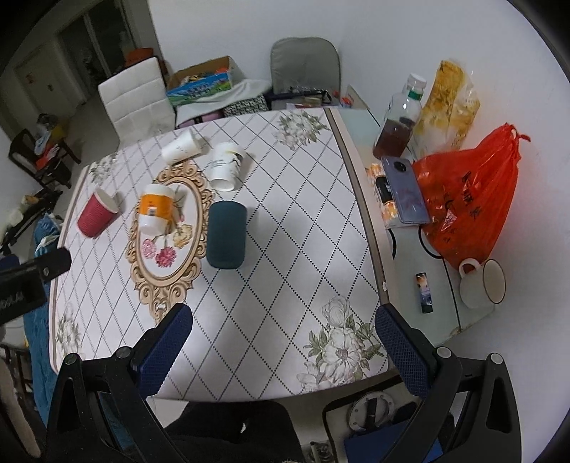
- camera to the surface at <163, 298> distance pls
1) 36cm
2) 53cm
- 1) 36cm
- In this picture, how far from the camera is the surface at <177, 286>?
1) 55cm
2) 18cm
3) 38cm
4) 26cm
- 3) 38cm
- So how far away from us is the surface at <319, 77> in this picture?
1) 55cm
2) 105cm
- 2) 105cm
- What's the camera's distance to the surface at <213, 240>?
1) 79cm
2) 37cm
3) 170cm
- 2) 37cm
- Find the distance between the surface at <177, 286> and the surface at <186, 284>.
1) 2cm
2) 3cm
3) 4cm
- 1) 2cm
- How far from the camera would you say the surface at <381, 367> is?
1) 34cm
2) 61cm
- 1) 34cm
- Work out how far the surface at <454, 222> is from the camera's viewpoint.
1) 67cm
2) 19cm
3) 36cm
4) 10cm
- 3) 36cm
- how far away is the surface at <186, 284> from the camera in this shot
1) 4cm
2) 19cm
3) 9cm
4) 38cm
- 4) 38cm
